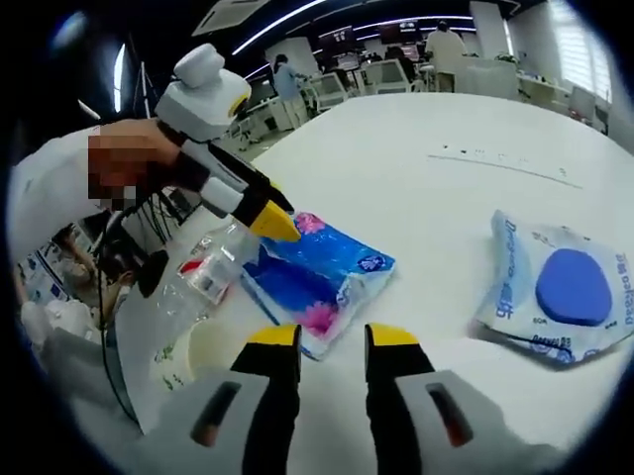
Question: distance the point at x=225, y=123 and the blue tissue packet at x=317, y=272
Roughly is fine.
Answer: about 6 in

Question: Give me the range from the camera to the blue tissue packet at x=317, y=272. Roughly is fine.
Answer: about 6 in

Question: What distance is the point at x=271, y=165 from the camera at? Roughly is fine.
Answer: about 18 in

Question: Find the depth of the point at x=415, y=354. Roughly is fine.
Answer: about 3 in

